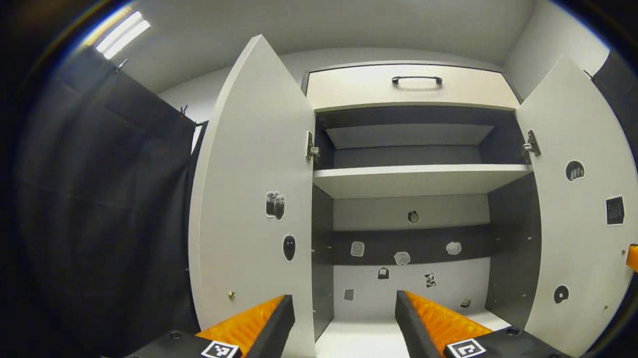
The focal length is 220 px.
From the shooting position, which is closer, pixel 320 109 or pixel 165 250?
pixel 320 109

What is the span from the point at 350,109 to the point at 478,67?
375 mm

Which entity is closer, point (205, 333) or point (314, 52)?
point (205, 333)

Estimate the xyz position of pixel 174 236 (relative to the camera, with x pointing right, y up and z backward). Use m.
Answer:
(-0.617, -0.253, -0.733)

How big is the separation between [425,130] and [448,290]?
1.751 ft

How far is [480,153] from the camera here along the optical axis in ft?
1.74

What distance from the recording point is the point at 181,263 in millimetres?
703

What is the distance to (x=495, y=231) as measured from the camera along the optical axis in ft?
1.42

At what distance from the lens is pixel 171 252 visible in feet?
2.28

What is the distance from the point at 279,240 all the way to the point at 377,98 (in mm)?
377

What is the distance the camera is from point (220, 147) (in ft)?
0.57

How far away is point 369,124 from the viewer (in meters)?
0.51

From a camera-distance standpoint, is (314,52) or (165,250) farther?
(314,52)

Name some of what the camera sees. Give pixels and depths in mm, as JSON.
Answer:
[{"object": "cabinet", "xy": [413, 90], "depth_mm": 409}, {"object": "white bottom shelf", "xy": [359, 343], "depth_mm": 372}]

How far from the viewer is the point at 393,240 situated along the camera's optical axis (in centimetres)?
55.4

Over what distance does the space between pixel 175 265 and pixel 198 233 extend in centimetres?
82.0

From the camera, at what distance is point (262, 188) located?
0.24m

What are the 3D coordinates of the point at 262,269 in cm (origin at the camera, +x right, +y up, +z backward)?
(-6.4, -11.1, -21.2)
